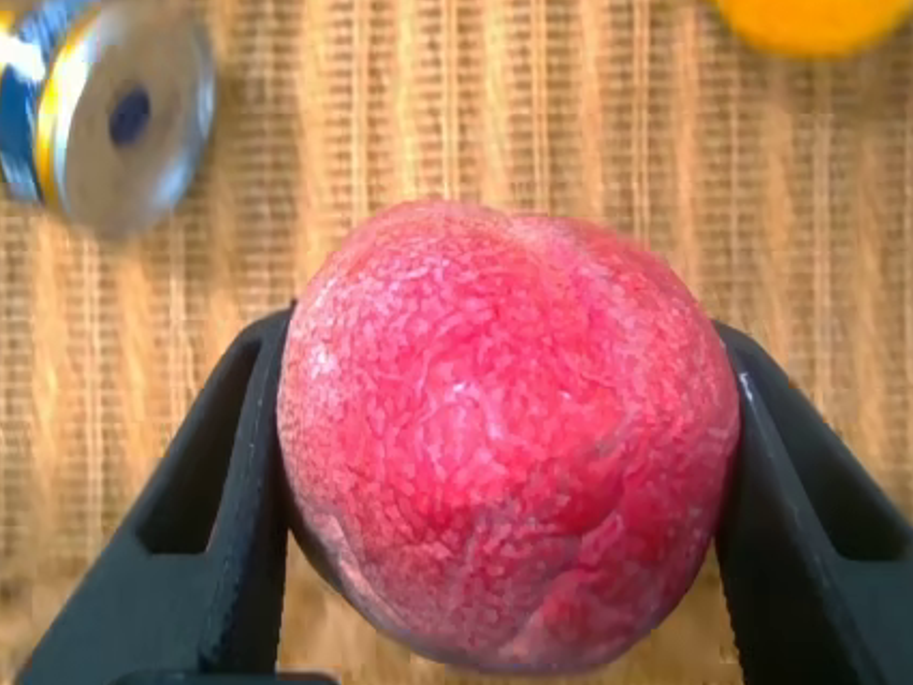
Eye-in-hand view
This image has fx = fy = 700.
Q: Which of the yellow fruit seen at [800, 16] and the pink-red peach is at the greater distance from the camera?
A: the yellow fruit
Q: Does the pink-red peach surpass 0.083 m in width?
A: no
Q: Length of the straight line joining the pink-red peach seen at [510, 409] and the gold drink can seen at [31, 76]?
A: 0.142 m
